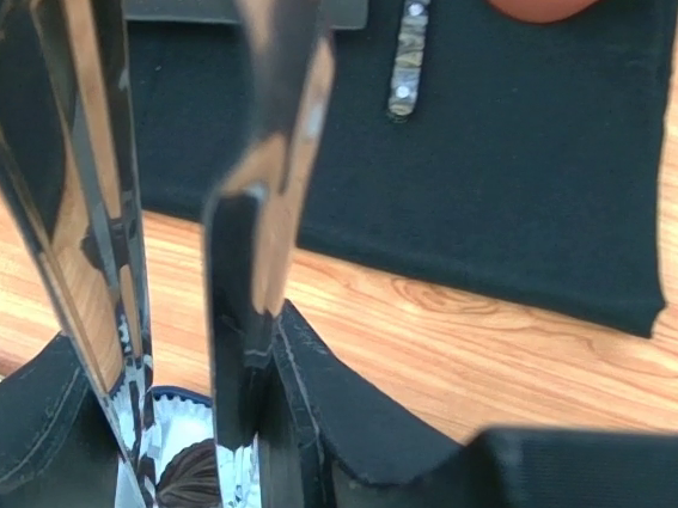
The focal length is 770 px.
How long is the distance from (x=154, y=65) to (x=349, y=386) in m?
0.283

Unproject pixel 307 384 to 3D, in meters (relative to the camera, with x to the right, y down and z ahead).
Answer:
(-0.004, 0.017, 0.100)

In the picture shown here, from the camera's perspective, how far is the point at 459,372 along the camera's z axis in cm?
34.2

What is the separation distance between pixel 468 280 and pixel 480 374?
40 millimetres

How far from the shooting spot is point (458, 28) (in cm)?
38.7

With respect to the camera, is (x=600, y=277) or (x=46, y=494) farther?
(x=600, y=277)

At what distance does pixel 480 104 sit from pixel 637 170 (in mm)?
74

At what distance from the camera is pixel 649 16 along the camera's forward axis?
16.00 inches

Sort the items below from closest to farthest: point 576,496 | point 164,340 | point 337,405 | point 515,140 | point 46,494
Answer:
point 576,496, point 46,494, point 337,405, point 164,340, point 515,140

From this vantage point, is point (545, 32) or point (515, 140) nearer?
point (515, 140)

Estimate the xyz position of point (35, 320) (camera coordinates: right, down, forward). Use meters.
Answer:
(-0.130, 0.029, 0.314)

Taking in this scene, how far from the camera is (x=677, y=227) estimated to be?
38.1 centimetres

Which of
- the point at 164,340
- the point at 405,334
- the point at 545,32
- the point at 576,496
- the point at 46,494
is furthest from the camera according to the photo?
the point at 545,32

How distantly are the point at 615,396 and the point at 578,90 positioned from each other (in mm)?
140

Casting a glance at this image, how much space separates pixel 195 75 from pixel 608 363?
219 mm

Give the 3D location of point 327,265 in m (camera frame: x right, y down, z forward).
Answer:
(-0.007, 0.005, 0.345)

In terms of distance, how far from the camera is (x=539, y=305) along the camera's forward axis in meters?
0.349

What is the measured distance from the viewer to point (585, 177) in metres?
0.368

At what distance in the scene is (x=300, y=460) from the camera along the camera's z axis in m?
0.076

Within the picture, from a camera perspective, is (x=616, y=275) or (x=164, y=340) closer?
(x=164, y=340)

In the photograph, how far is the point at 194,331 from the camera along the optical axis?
32.6cm

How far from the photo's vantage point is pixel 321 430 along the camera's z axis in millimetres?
85
